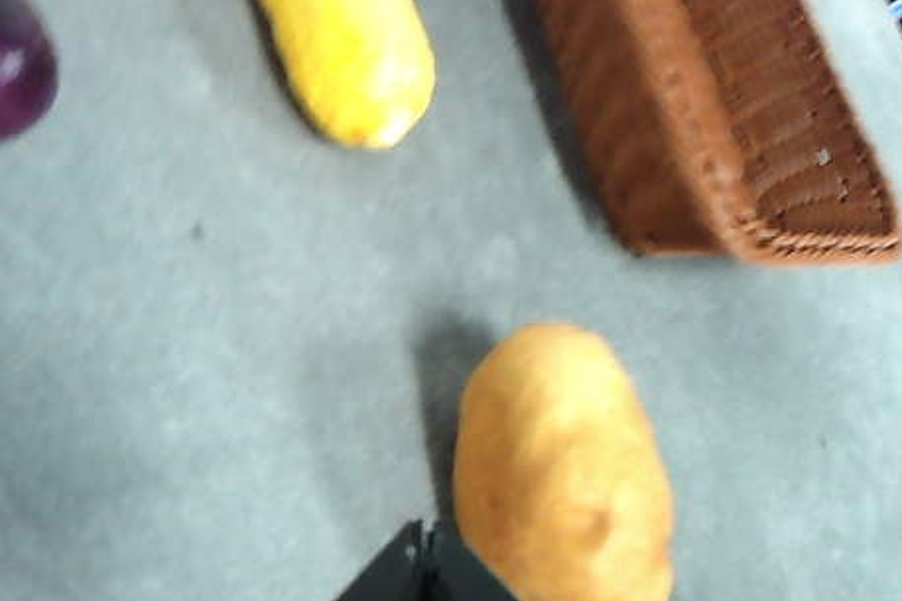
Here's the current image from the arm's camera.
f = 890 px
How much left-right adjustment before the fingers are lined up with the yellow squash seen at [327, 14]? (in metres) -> Just about 0.029 metres to the left.
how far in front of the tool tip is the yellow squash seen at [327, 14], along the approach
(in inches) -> Still 7.1 inches.
